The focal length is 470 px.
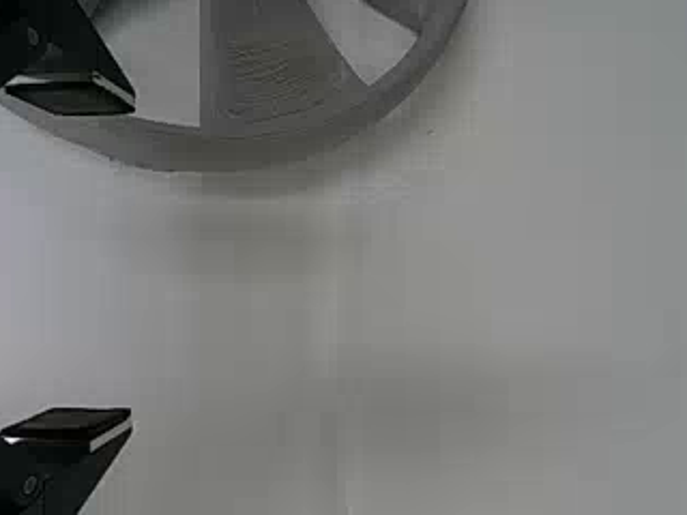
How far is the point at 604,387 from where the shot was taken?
30.0 cm

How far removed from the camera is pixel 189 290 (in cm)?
23.8

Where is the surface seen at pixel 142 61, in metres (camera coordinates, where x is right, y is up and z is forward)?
(-0.103, 0.101, 0.237)

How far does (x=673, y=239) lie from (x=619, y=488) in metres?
0.174

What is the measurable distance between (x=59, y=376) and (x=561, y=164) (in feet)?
1.025

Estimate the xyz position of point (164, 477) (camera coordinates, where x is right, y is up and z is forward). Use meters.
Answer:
(-0.090, -0.110, 0.230)

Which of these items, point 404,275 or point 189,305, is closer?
point 189,305

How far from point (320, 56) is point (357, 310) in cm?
13.7

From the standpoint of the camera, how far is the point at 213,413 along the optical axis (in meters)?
0.238

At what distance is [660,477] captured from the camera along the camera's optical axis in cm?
30.9

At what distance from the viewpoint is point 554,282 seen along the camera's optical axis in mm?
294

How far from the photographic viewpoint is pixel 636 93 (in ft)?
1.051

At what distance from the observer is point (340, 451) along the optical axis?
0.253 m

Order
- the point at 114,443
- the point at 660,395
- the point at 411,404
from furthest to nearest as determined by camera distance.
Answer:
the point at 660,395 → the point at 411,404 → the point at 114,443

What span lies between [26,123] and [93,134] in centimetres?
6.1

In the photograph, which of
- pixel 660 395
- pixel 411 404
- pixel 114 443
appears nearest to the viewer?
pixel 114 443

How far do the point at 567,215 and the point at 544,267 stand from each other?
0.126 feet

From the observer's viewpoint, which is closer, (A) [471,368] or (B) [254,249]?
(B) [254,249]

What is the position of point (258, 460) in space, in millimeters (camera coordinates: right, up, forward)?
(-44, -107, 242)

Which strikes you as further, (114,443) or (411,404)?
(411,404)

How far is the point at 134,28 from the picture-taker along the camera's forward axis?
0.237m

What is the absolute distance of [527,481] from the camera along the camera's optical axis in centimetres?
28.2

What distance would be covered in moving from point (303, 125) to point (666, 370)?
0.973ft
